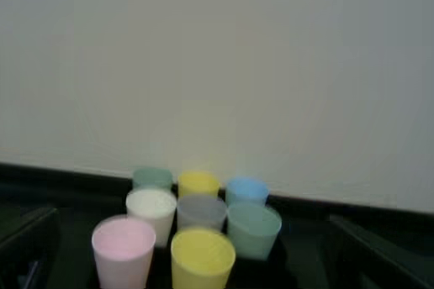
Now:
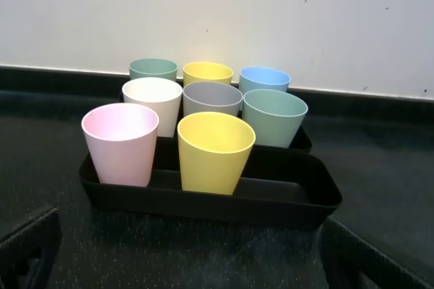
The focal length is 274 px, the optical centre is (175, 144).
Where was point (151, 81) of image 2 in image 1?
[151, 195]
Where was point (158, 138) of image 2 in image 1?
[154, 250]
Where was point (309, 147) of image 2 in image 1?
[285, 257]
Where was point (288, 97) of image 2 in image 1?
[264, 213]
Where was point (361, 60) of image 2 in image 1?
[327, 175]
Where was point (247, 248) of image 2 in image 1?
out of view
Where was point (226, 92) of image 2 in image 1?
[213, 208]
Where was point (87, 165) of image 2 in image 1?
[93, 277]
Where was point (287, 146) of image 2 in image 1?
[265, 258]
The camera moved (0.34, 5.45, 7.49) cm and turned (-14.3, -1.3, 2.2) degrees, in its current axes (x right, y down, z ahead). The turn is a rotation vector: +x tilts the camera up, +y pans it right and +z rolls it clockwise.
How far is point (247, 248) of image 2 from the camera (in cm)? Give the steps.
Same point in image 1: out of view, so can't triangulate
Depth ≈ 25.9 cm
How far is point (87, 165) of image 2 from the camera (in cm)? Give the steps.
Same point in image 1: (93, 277)
Lens distortion: small
Without the rotation = (93, 277) rotated by (14.3, 1.3, -2.2) degrees = (110, 202)
Disparity in y = 202 - 165 = 37 px
Pixels from centre = 202 - 144 = 58 px
Depth = (focal length * move down - pixels from centre * move ahead) / disparity = (274 * 5.45 - 58 * 7.49) / 37 = (1493.3 - 434.42) / 37 = 1058.88 / 37 = 28.6 cm
